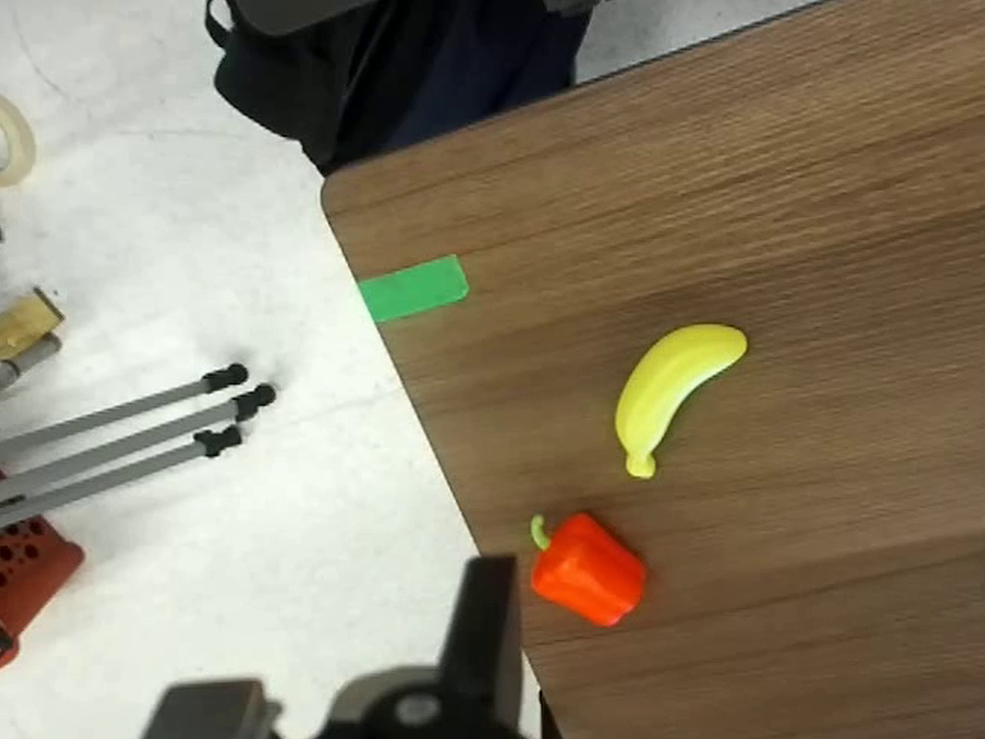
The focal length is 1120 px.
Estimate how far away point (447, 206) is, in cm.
56.7
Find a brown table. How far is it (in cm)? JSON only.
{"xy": [871, 289], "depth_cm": 54.7}
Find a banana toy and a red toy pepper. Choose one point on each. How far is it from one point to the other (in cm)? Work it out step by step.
Banana toy: pixel (668, 391), depth: about 56.5 cm
Red toy pepper: pixel (587, 569), depth: about 60.9 cm
Gap across the image: about 10.3 cm
Depth gap = 60.9 - 56.5 = 4.4 cm
Distance = sqrt(gap across the image^2 + depth gap^2) = sqrt(10.3^2 + 4.4^2) = 11.2 cm
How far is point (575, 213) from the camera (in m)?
0.56
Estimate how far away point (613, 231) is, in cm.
55.7
